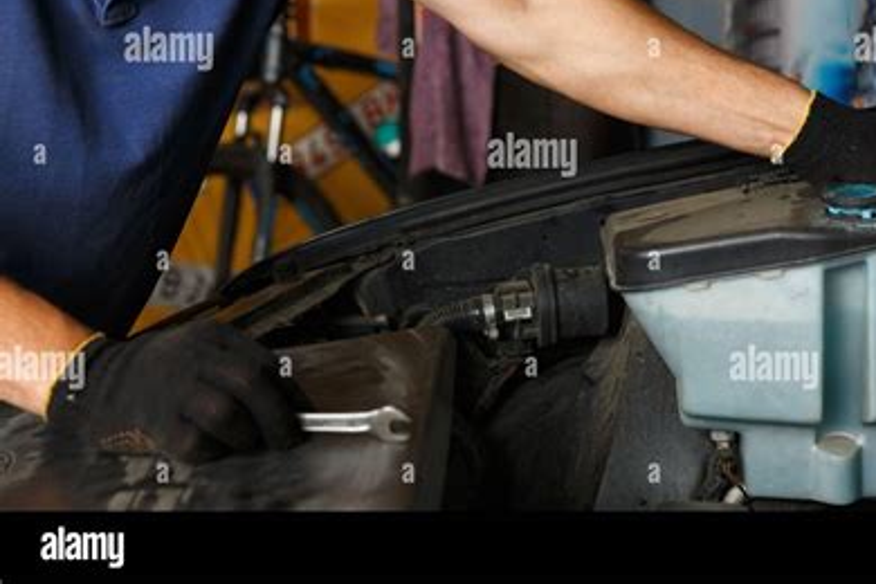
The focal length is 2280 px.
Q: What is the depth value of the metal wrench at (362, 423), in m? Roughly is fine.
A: That's 1.53m.
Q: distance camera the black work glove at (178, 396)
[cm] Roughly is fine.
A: That's 147cm.
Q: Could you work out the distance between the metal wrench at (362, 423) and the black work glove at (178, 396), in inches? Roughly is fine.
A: Around 5in, point to point.
